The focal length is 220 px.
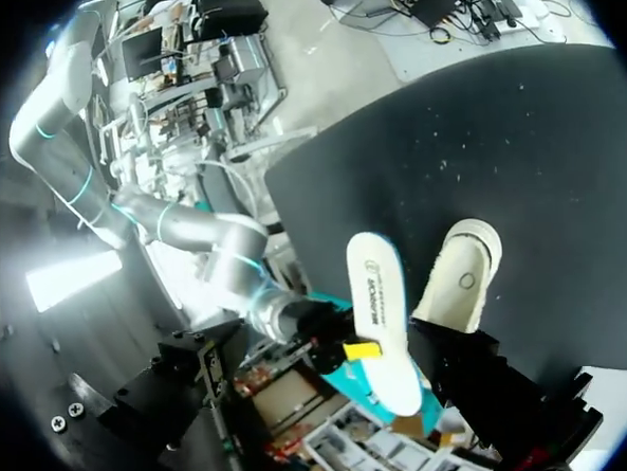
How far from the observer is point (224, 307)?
1.223 ft

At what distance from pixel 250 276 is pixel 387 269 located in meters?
0.28

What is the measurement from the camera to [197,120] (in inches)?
114.97

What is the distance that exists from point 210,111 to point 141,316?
3955mm

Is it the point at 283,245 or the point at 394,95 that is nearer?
the point at 394,95

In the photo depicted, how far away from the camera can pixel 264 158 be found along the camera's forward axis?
2140 mm

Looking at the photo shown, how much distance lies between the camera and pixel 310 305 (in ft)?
1.06

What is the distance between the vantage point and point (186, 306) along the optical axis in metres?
3.90

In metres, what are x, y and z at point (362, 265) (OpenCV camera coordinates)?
(0.045, 0.027, 0.201)

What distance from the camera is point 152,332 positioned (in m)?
3.27

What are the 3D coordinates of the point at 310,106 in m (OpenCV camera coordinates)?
(-0.033, -0.895, 1.369)

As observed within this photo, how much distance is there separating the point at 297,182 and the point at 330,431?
8.655ft

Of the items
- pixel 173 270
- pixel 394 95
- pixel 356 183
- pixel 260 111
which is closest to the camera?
pixel 394 95

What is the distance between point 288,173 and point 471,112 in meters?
0.45

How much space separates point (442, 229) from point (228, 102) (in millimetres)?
2216

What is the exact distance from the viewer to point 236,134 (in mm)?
2719

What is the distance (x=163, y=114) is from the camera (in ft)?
8.43

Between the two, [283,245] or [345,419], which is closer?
[283,245]

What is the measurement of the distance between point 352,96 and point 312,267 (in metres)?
0.97

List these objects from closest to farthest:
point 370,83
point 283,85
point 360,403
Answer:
1. point 360,403
2. point 370,83
3. point 283,85

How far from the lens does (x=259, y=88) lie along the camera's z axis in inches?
64.06

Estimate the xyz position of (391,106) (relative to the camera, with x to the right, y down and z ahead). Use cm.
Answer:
(9.8, -16.9, 24.2)

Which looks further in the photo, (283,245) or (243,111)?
(243,111)
